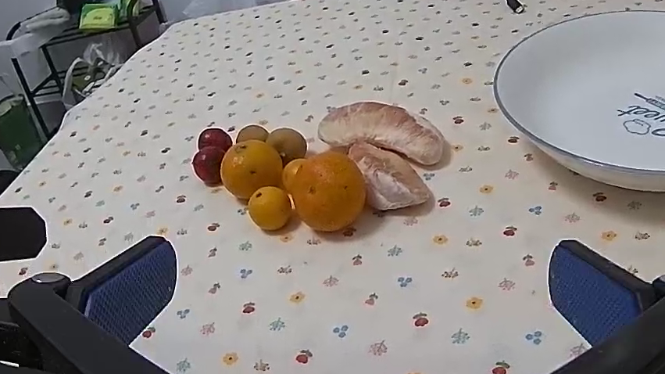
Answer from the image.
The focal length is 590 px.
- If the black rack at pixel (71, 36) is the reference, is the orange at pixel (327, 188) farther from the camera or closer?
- Closer
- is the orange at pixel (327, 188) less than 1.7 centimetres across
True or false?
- False
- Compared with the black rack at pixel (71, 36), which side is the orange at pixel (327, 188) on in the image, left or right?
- Right
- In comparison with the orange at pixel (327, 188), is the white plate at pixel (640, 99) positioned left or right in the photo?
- Right
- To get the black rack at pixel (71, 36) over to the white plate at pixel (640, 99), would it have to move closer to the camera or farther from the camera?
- Closer
